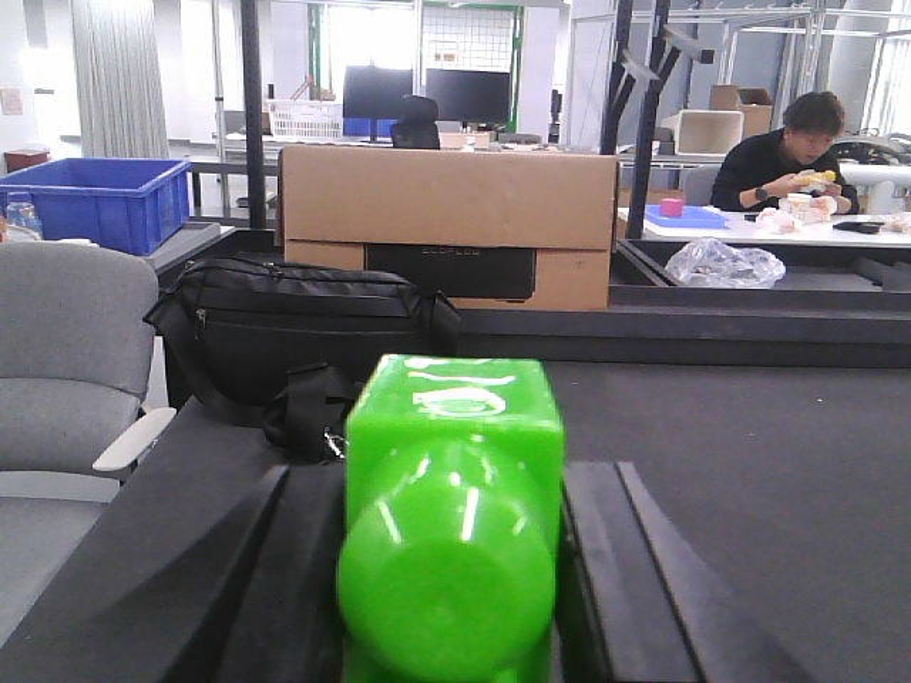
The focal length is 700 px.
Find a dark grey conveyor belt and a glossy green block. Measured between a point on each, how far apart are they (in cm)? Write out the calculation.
Dark grey conveyor belt: pixel (740, 456), depth ≈ 76.2 cm
Glossy green block: pixel (453, 429), depth ≈ 9.1 cm
Offset in the image plane ≈ 35.6 cm
Depth offset = 76.2 - 9.1 = 67.1 cm
Total distance = √(offset in the image plane² + depth offset²) = √(35.6² + 67.1²) = 76.0 cm
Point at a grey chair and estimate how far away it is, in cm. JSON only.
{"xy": [64, 370], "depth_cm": 119.6}
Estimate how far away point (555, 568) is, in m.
0.086
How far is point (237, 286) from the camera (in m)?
0.807
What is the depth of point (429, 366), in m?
0.113
